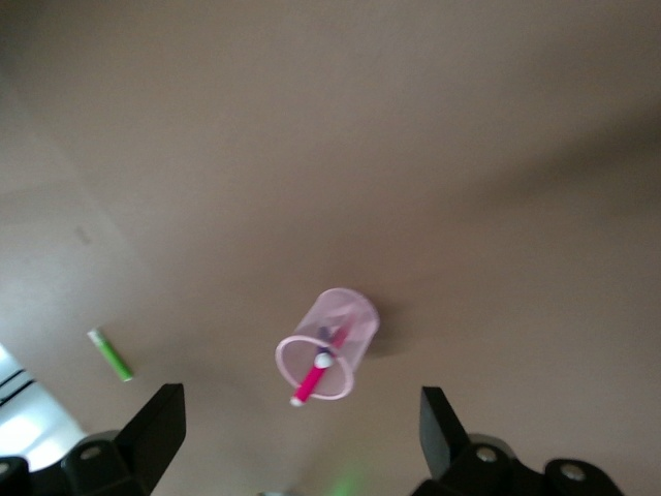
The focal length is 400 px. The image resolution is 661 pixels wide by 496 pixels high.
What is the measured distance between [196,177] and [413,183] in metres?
0.274

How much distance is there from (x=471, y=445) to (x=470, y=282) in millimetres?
320

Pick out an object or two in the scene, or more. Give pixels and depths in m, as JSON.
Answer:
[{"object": "holder", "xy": [352, 315], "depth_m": 0.469}]

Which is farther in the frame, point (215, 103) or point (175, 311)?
point (175, 311)

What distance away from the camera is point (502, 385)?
1.508 ft

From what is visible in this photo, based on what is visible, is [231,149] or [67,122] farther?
[67,122]

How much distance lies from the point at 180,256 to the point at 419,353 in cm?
36.5

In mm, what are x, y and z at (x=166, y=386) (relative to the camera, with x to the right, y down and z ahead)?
(-60, 49, 143)

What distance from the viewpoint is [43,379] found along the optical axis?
1103 millimetres

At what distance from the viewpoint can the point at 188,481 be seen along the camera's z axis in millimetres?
1018

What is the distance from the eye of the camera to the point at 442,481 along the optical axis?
92mm

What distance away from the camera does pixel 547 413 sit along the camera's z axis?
453 mm

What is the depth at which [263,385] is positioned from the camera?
662 mm

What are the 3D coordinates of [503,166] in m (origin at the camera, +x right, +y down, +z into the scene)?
(0.148, -0.072, 0.345)

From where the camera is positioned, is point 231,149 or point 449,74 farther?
point 231,149

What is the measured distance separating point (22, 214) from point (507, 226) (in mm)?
808

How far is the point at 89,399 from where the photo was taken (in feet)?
3.391

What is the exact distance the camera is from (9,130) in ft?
2.008
